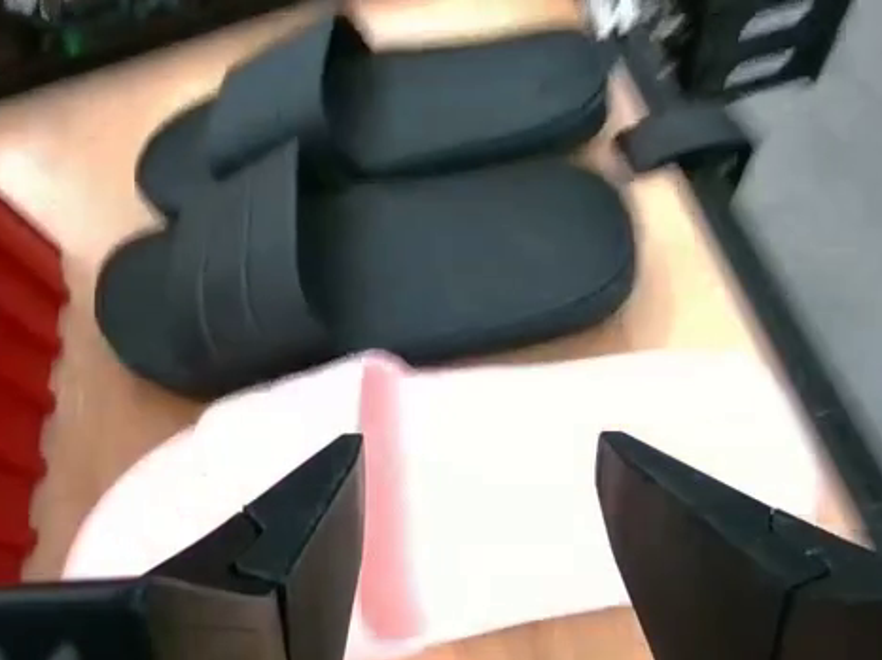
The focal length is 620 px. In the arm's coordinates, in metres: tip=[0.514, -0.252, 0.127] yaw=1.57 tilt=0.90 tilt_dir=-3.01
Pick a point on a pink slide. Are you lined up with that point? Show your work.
Pink slide: at (487, 551)
Spot straight below the gripper: (509, 564)
Offset right in the image ≈ -0.007 m
Offset up in the image ≈ 0.004 m
Image right, in the arm's axes = (cos(yaw), sin(yaw)) = (cos(1.57), sin(1.57)) = (0.001, 1.000)
Image up, in the arm's axes = (-sin(yaw), cos(yaw)) = (-1.000, 0.001)
Move = offset right × image right + offset up × image up = -0.007 × (0.001, 1.000) + 0.004 × (-1.000, 0.001) = (-0.004, -0.007) m
Target = tip + move = (0.514, -0.252) + (-0.004, -0.007) = (0.510, -0.259) m
Distance to move = √((-0.004)² + (-0.007)²) = 0.008 m
Lined up (within 0.02 m)? 0.008 < 0.02, so yes
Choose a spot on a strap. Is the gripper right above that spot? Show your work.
Strap: at (235, 295)
Spot straight below the gripper: (509, 564)
Offset right in the image ≈ -0.105 m
Offset up in the image ≈ 0.107 m
Image right, in the arm's axes = (cos(yaw), sin(yaw)) = (cos(1.57), sin(1.57)) = (0.001, 1.000)
Image up, in the arm's axes = (-sin(yaw), cos(yaw)) = (-1.000, 0.001)
Move = offset right × image right + offset up × image up = -0.105 × (0.001, 1.000) + 0.107 × (-1.000, 0.001) = (-0.107, -0.105) m
Target = tip + move = (0.514, -0.252) + (-0.107, -0.105) = (0.407, -0.357) m
Distance to move = √((-0.107)² + (-0.105)²) = 0.150 m
Lined up (within 0.02 m)? 0.150 ≥ 0.02, so no
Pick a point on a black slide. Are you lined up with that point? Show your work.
Black slide: at (470, 263)
Spot straight below the gripper: (509, 564)
Offset right in the image ≈ -0.009 m
Offset up in the image ≈ 0.119 m
Image right, in the arm's axes = (cos(yaw), sin(yaw)) = (cos(1.57), sin(1.57)) = (0.001, 1.000)
Image up, in the arm's axes = (-sin(yaw), cos(yaw)) = (-1.000, 0.001)
Move = offset right × image right + offset up × image up = -0.009 × (0.001, 1.000) + 0.119 × (-1.000, 0.001) = (-0.119, -0.009) m
Target = tip + move = (0.514, -0.252) + (-0.119, -0.009) = (0.395, -0.261) m
Distance to move = √((-0.119)² + (-0.009)²) = 0.119 m
Lined up (within 0.02 m)? 0.119 ≥ 0.02, so no
